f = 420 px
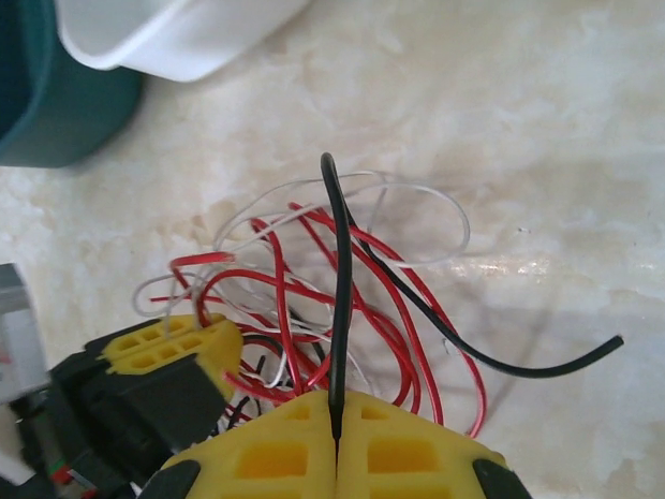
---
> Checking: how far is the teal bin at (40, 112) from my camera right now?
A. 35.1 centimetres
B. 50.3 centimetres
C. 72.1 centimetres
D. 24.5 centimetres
D
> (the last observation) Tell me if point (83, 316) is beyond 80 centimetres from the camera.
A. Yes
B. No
B
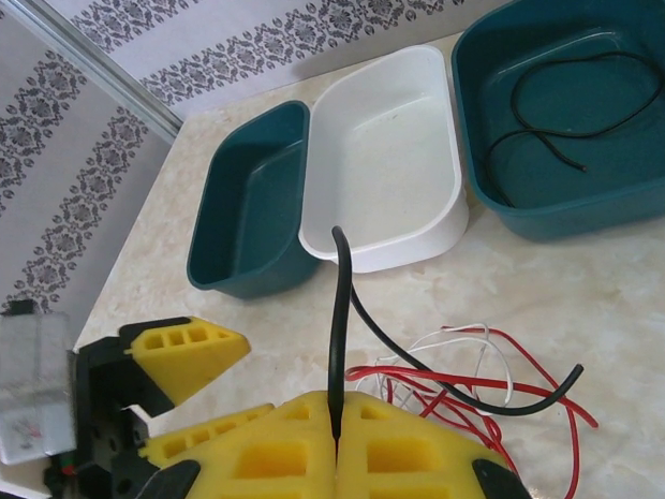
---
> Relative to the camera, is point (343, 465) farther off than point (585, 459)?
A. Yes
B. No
B
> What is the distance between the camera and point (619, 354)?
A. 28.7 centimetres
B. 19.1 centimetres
A
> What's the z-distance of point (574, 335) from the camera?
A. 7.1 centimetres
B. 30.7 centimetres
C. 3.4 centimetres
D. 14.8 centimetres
B
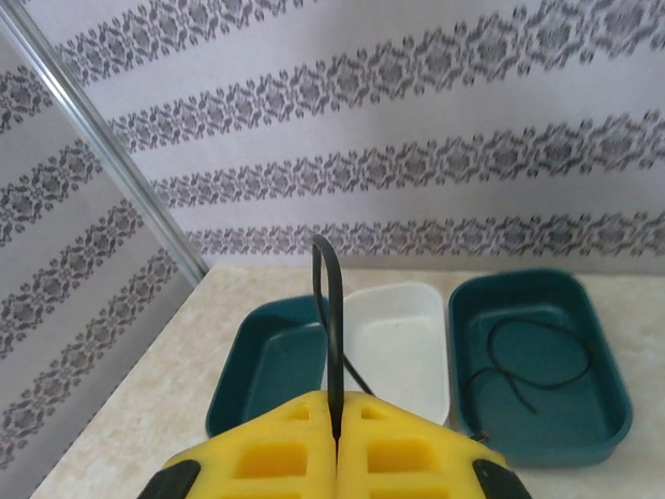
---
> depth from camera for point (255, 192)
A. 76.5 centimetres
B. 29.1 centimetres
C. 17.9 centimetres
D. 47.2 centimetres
A
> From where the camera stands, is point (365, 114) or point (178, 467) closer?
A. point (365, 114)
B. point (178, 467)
B
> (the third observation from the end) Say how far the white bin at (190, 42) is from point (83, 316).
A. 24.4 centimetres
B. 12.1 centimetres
A
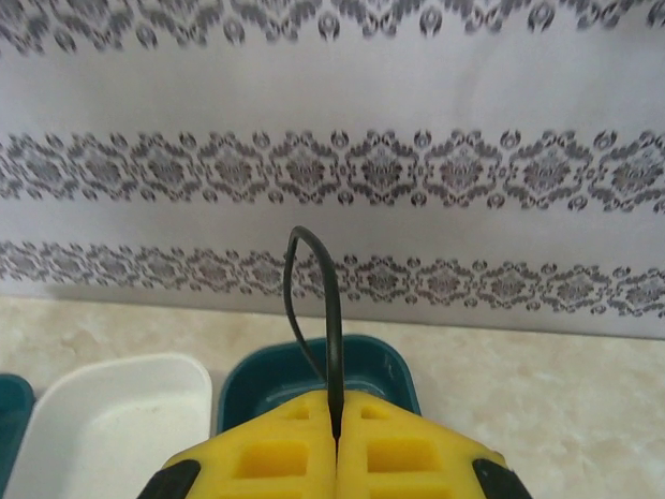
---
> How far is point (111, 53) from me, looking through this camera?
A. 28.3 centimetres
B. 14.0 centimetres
A
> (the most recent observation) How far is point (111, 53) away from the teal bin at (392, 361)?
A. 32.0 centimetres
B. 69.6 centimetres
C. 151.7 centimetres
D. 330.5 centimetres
A
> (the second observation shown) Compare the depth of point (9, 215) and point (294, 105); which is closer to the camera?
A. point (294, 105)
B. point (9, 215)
A
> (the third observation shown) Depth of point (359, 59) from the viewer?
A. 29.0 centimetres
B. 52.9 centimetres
B
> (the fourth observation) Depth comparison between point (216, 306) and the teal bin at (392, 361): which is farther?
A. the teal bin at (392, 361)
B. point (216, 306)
B
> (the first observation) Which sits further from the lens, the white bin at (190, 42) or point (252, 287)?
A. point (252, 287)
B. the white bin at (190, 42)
A
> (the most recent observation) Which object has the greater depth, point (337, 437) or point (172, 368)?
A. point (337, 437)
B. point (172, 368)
B
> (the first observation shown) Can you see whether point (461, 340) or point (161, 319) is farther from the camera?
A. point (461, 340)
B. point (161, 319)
B
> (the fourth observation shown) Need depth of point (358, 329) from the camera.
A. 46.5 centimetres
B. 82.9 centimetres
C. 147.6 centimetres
A
